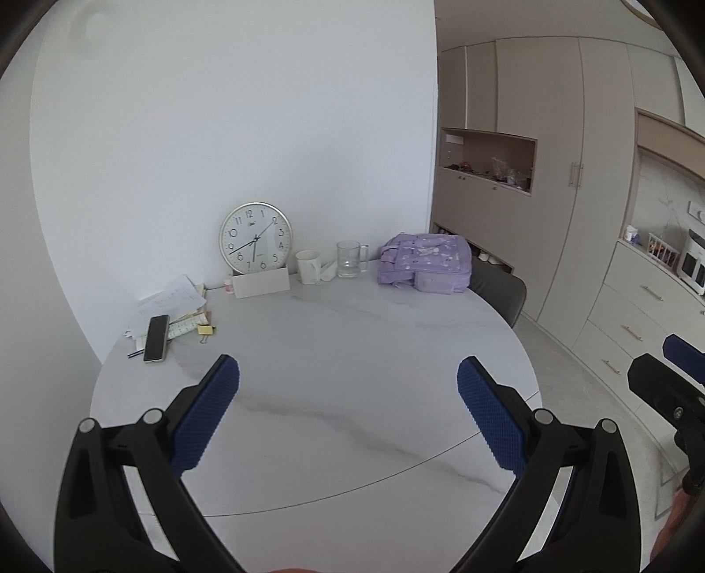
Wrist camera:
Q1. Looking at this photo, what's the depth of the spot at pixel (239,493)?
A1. 34.5 cm.

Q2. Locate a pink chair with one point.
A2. Not in this picture.

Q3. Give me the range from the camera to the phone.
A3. 62.9 cm.

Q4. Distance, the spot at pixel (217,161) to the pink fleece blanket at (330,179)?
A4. No pink fleece blanket visible.

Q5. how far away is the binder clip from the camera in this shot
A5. 69.6 cm.

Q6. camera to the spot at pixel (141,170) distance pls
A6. 61.3 cm.

